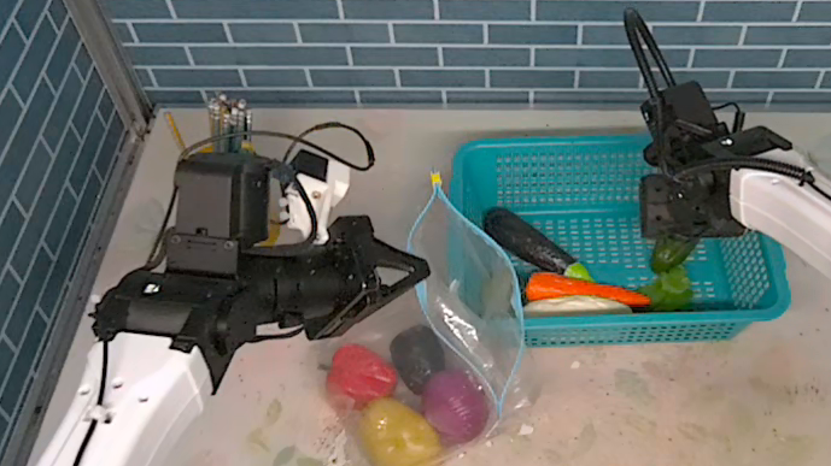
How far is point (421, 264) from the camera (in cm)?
76.2
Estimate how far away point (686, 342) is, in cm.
98.6
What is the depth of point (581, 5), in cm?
113.9
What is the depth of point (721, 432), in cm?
93.7
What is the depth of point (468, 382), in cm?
83.8
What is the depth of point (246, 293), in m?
0.591
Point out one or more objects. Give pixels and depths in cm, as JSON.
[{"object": "red toy pepper", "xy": [356, 375], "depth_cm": 92.4}, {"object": "dark toy avocado", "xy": [415, 353], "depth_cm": 93.4}, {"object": "purple toy onion", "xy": [457, 410], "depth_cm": 86.8}, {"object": "yellow toy potato", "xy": [393, 432], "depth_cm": 87.7}]
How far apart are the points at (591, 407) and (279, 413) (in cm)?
33.4
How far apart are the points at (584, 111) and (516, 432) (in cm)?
48.8
